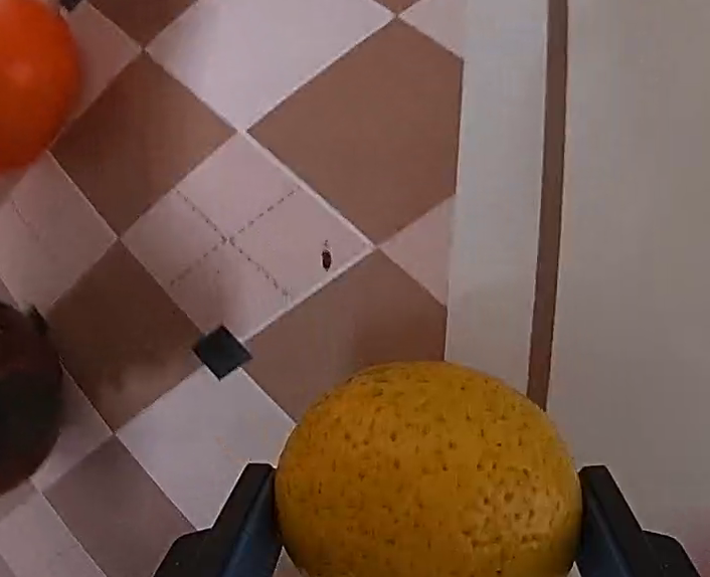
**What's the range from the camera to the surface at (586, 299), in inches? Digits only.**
5.2

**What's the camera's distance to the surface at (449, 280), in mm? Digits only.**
143

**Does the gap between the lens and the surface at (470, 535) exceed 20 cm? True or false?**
false

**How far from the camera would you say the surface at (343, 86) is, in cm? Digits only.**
15.3

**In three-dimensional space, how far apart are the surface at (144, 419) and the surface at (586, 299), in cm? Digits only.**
12.9

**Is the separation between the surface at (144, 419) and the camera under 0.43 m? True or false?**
true

